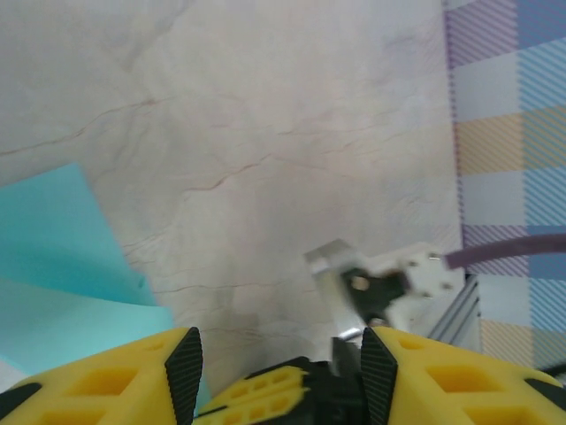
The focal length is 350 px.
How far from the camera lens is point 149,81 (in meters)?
0.16

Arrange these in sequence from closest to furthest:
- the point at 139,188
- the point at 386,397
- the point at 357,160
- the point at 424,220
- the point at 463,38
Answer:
the point at 386,397
the point at 139,188
the point at 357,160
the point at 424,220
the point at 463,38

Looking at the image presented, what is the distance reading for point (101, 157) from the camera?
0.15 meters

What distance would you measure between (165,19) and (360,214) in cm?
21.2

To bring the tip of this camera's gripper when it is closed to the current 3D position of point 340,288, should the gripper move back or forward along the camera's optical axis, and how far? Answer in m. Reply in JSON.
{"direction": "forward", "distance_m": 0.058}

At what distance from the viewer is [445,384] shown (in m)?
0.07

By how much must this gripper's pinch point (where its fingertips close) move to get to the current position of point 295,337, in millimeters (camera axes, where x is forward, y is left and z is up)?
(148, -12, -51)

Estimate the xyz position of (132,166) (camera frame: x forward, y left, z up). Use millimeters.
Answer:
(157, 66, 21)

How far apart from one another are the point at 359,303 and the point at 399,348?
7.3 cm

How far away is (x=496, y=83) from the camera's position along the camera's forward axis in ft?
1.68

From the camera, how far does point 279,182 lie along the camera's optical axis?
0.23 m

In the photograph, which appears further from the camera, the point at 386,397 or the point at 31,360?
the point at 31,360

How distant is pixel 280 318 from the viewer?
22.9 cm

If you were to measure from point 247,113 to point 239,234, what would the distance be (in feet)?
0.24

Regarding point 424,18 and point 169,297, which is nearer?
point 169,297

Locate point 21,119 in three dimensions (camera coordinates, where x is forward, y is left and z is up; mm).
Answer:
(126, 94, 35)

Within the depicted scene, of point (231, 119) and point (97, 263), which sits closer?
point (97, 263)

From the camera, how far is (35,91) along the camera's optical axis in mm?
130

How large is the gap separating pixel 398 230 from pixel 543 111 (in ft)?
1.05

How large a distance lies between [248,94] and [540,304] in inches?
23.26

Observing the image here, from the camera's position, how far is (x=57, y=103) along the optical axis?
0.443 ft

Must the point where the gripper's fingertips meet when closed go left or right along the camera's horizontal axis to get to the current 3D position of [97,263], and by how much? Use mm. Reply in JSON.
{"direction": "left", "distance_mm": 77}

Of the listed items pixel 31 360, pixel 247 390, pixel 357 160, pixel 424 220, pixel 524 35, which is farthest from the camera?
pixel 524 35

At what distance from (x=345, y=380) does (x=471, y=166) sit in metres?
0.51

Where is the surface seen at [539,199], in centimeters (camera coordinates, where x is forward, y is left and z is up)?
(51.3, -39.0, 2.1)

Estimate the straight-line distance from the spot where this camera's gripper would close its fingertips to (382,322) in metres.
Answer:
0.07

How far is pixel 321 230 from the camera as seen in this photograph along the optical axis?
264 millimetres
